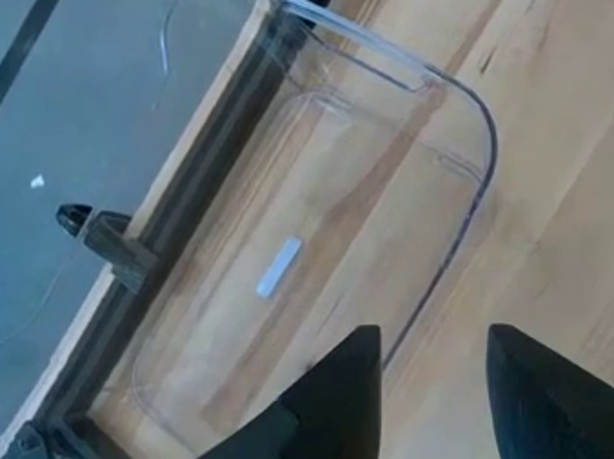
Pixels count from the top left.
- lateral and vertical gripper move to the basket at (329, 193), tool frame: left 1.8 inches and down 1.2 inches
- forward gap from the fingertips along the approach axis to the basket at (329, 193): 9.5 inches
